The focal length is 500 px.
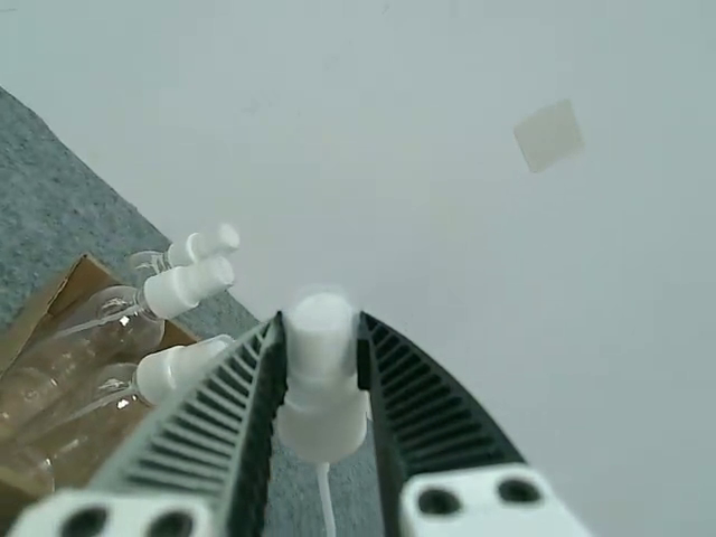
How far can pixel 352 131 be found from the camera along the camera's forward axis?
542mm

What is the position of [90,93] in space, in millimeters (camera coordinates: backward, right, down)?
(-509, -266, -181)

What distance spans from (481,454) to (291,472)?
1.203 ft

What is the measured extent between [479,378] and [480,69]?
40.8 centimetres

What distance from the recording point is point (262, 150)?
0.537m

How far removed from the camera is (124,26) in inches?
19.06

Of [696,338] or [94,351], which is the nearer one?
[94,351]

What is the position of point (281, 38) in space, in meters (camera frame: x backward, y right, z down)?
(-0.492, -0.072, -0.228)

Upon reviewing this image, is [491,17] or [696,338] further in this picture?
[696,338]

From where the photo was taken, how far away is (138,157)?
54.0 cm

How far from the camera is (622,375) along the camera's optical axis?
28.03 inches

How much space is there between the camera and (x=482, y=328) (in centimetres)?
67.3

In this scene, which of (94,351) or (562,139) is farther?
(562,139)

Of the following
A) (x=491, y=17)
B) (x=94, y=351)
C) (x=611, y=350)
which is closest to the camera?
(x=94, y=351)

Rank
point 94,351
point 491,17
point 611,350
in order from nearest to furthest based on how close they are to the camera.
point 94,351, point 491,17, point 611,350

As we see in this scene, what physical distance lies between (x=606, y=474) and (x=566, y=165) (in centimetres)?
50.8

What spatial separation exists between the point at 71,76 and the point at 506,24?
43.6 centimetres

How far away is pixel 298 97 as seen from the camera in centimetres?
51.7

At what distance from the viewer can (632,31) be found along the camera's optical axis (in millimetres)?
529

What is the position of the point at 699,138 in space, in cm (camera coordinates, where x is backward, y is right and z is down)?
(-57.9, 39.4, -15.5)

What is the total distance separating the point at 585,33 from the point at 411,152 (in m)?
0.215

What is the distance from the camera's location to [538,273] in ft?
2.090

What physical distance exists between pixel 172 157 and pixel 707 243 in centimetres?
65.0
